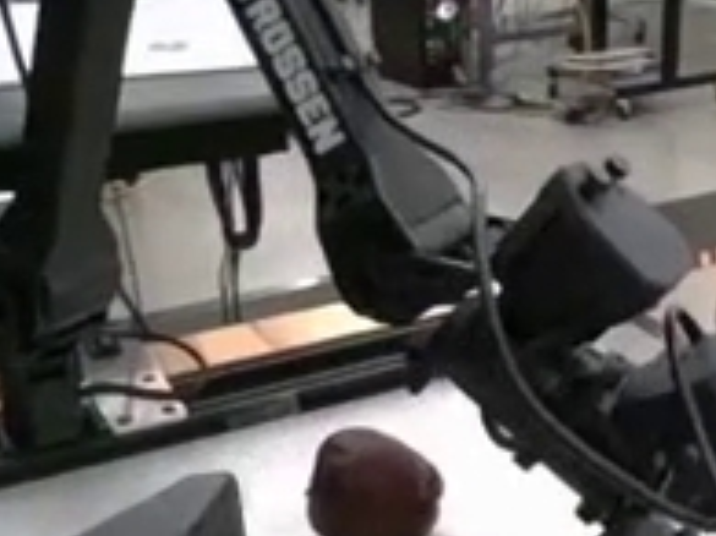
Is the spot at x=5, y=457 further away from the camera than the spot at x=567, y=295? yes
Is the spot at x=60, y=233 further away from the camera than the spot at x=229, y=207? no
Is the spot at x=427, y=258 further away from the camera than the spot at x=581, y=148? no
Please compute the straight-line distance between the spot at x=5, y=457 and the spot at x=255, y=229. About 91.4 cm.
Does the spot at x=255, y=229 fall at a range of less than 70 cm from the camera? no
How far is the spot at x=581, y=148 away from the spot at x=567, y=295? Estimated: 407.6 cm.
